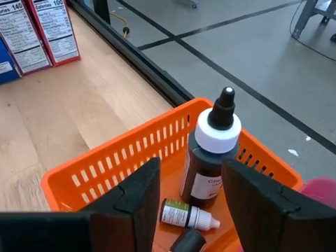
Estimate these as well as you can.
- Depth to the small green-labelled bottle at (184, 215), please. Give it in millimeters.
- Approximately 176 mm
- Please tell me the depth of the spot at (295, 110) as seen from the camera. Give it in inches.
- Approximately 60.8 in
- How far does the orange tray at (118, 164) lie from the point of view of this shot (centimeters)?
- Approximately 19.1 cm
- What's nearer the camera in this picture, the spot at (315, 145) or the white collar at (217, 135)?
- The white collar at (217, 135)
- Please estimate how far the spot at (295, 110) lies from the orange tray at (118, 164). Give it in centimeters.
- Approximately 164.4 cm
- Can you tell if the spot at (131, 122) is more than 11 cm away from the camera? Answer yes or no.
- Yes
